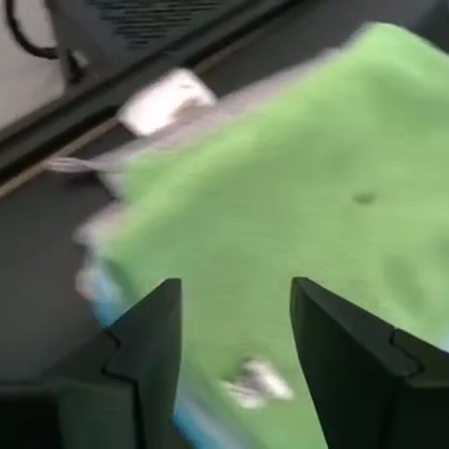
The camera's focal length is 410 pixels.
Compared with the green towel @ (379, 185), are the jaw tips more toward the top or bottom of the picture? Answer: bottom
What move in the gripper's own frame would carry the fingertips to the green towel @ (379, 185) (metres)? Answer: 0.069 meters right, 0.012 meters up, 0.079 meters forward
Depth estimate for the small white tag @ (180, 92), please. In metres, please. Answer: 0.252 meters
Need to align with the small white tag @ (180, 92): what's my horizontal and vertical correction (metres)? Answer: 0.024 meters left, 0.049 meters up
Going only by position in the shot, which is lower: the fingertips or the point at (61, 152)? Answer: the fingertips
